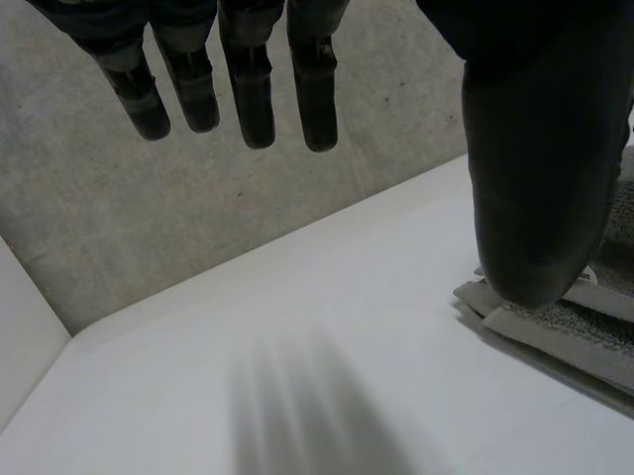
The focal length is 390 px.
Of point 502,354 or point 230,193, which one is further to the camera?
point 230,193

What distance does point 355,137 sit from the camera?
701 millimetres

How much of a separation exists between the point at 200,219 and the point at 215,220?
25 mm

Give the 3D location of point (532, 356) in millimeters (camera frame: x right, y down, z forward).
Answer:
(132, 72, 237)

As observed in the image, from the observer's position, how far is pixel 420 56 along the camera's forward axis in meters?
0.694

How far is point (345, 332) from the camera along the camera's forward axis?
0.344m

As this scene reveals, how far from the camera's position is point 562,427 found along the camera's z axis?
191mm

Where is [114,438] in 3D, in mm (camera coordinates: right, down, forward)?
(-172, 168, 325)

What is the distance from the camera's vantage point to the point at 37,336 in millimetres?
560

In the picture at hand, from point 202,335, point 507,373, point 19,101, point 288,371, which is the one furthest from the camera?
point 19,101

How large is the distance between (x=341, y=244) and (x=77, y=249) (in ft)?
1.425

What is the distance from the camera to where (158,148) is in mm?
626

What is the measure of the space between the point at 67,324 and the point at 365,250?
522 mm

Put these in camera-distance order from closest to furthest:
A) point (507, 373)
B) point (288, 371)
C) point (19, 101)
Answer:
point (507, 373) < point (288, 371) < point (19, 101)

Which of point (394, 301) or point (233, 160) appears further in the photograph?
point (233, 160)

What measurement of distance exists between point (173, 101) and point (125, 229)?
0.224 metres

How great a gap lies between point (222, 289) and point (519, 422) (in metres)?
0.437

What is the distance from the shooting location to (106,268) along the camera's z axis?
651 mm

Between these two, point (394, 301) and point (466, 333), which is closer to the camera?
point (466, 333)

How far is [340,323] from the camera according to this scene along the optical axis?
1.178 feet

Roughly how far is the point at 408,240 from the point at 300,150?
29.4cm

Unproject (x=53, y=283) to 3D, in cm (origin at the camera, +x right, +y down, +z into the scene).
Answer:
(-43.6, 7.1, 63.6)

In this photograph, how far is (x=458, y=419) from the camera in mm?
218
